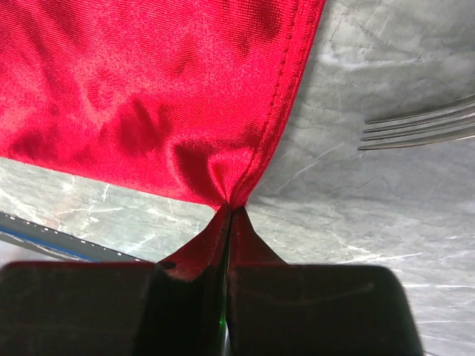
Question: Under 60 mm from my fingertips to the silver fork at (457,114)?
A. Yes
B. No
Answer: B.

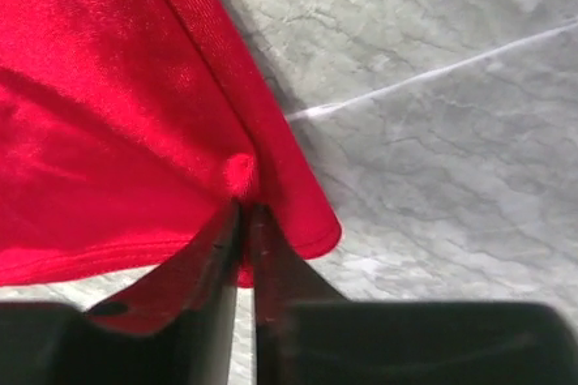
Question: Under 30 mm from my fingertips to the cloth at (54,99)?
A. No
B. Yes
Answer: A.

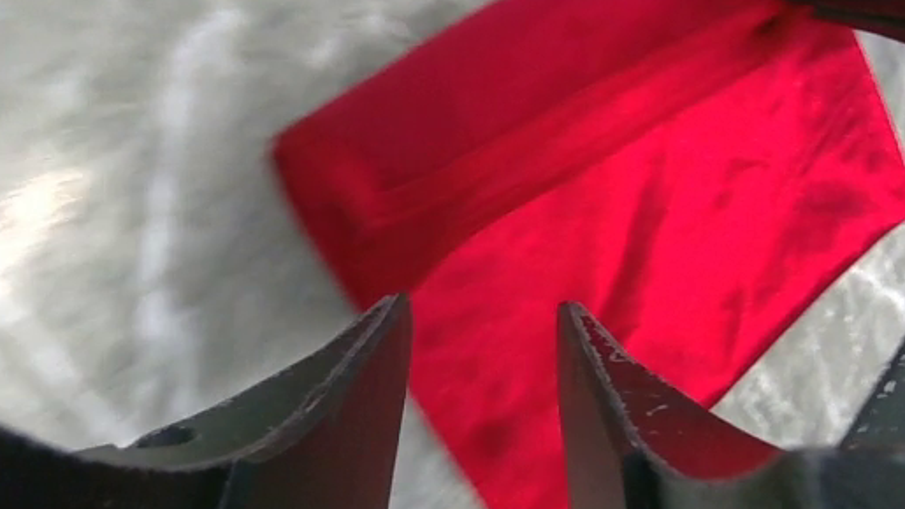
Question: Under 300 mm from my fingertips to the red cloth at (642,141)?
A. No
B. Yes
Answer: B.

